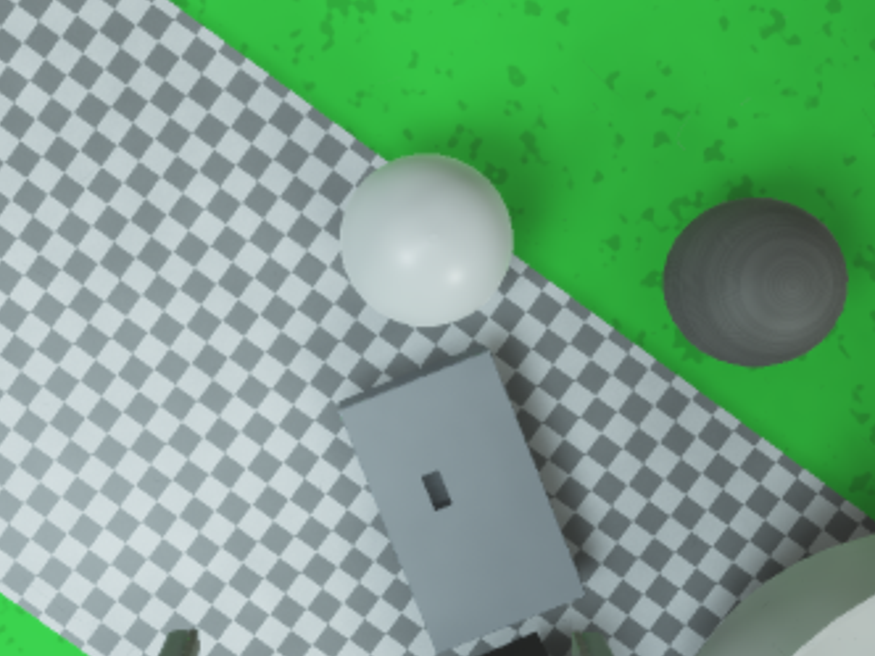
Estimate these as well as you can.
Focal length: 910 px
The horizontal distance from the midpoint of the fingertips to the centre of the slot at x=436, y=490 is 1.0 inches.
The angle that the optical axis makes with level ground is 83°.
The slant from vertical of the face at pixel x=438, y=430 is 90°.
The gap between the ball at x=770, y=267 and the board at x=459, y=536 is 2.4 inches.
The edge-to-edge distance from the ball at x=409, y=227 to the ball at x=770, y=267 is 2.1 inches.
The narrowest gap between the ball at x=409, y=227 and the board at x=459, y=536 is 0.6 inches.
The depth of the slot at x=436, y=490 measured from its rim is 0.3 inches.
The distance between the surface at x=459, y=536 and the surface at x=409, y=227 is 4.5 inches.
